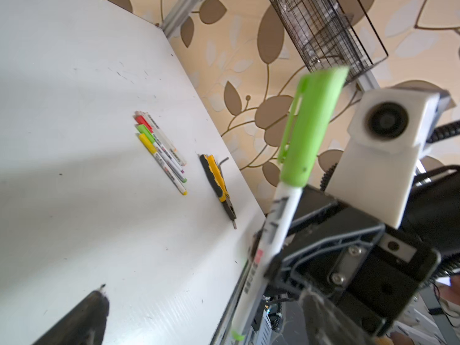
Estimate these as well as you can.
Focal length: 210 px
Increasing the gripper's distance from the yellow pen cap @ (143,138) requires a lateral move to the right.
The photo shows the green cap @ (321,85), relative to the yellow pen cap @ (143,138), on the right.
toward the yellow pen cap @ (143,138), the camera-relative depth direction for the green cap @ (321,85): farther
